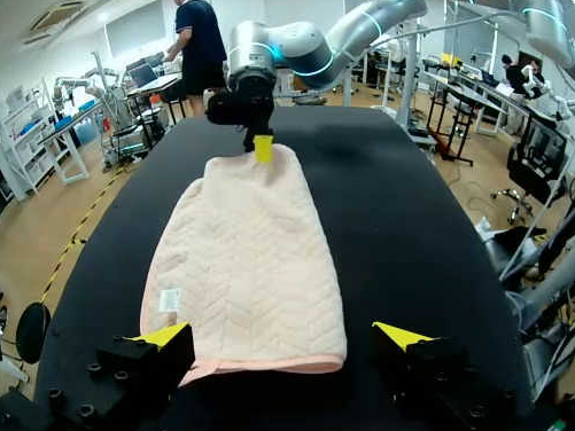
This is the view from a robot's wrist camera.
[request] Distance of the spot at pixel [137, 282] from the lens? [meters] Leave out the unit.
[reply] 0.267
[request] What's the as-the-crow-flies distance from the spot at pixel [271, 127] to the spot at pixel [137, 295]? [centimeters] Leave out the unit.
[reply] 48.8
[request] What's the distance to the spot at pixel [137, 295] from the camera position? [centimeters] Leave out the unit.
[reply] 25.3
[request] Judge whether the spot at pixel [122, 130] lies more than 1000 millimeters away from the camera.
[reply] Yes.
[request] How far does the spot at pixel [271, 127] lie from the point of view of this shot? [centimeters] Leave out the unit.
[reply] 58.8
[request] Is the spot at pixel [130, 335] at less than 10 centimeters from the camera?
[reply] No.
